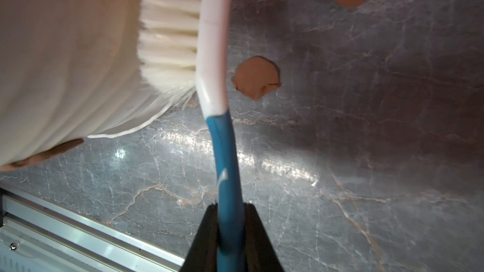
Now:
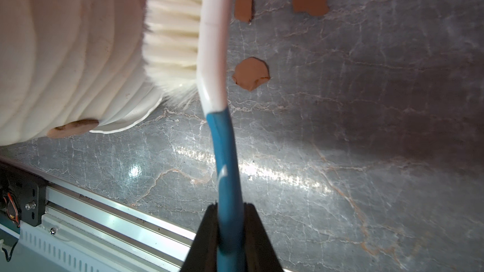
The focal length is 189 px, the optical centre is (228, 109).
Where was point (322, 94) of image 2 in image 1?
[345, 109]
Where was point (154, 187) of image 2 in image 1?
[133, 205]
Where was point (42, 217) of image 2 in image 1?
[0, 230]
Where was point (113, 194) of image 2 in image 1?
[83, 209]
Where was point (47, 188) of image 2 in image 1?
[4, 197]
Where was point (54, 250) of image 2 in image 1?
[17, 266]
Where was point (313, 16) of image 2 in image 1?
[342, 7]
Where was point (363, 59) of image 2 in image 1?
[403, 69]
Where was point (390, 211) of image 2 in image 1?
[413, 250]
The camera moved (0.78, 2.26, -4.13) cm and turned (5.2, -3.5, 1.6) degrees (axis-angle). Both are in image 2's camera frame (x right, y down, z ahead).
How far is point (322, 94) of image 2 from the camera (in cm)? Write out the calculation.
Match in image 1: (345, 109)
Lens distortion: small
Corrected for the turn = (345, 109) rotated by (-5.2, 3.5, -1.6) degrees = (362, 123)
Shift in x = 362 - 322 = 40 px
Pixels from centre = 362 - 228 = 134 px
Depth = (focal length * move right - pixels from centre * move ahead) / shift = (189 * 0.78 - 134 * (-4.13)) / 40 = (147.42 - (-553.42)) / 40 = 700.84 / 40 = 17.5 cm
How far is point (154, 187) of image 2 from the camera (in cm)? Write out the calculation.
Match in image 1: (133, 205)
Lens distortion: small, but non-square pixels can throw off triangulation
Depth by eye ~ 23.2 cm
